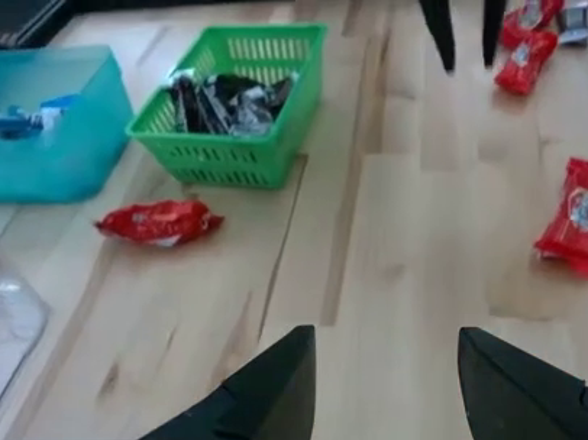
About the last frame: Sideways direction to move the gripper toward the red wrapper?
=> Right.
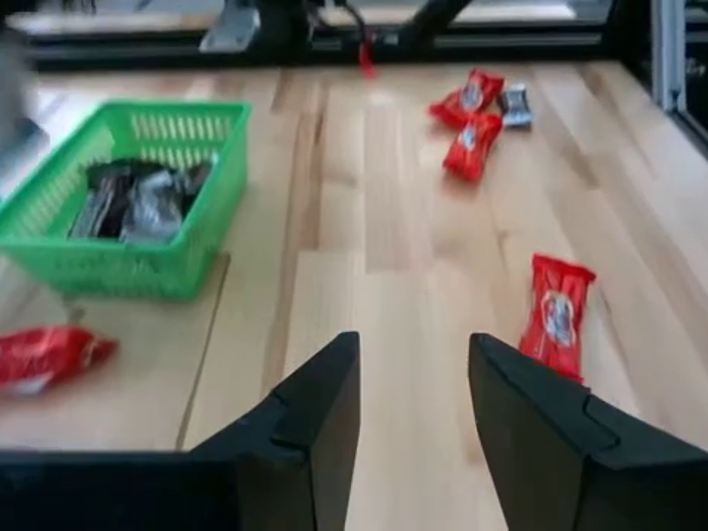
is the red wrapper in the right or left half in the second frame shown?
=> Left.
